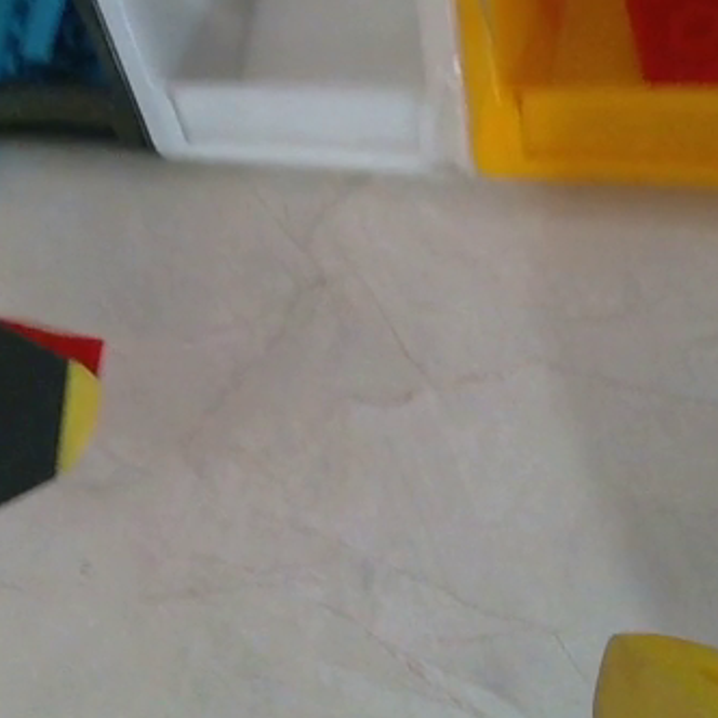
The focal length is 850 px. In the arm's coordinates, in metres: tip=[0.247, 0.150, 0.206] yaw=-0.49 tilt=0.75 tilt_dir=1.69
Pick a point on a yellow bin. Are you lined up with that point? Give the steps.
Yellow bin: at (561, 100)
Where the gripper would land if it went straight down: (570, 543)
Offset right in the picture ≈ 0.012 m
Offset up in the picture ≈ 0.123 m
Picture right, in the arm's axes = (cos(yaw), sin(yaw)) = (cos(-0.49), sin(-0.49)) = (0.882, -0.471)
Picture up, in the arm's axes = (-sin(yaw), cos(yaw)) = (0.471, 0.882)
Move = offset right · picture right + offset up · picture up = 0.012 · (0.882, -0.471) + 0.123 · (0.471, 0.882) = (0.069, 0.103) m
New position = tip + move = (0.247, 0.150) + (0.069, 0.103) = (0.316, 0.253) m
Distance to move = √(0.069² + 0.103²) = 0.124 m
Lined up (within 0.02 m)? 0.124 ≥ 0.02, so no
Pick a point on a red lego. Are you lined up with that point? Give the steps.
Red lego: at (695, 35)
Where the gripper would land if it went straight down: (570, 543)
Offset right in the picture ≈ 0.047 m
Offset up in the picture ≈ 0.143 m
Picture right, in the arm's axes = (cos(yaw), sin(yaw)) = (cos(-0.49), sin(-0.49)) = (0.882, -0.471)
Picture up, in the arm's axes = (-sin(yaw), cos(yaw)) = (0.471, 0.882)
Move = offset right · picture right + offset up · picture up = 0.047 · (0.882, -0.471) + 0.143 · (0.471, 0.882) = (0.109, 0.104) m
New position = tip + move = (0.247, 0.150) + (0.109, 0.104) = (0.356, 0.254) m
Distance to move = √(0.109² + 0.104²) = 0.151 m
Lined up (within 0.02 m)? 0.151 ≥ 0.02, so no
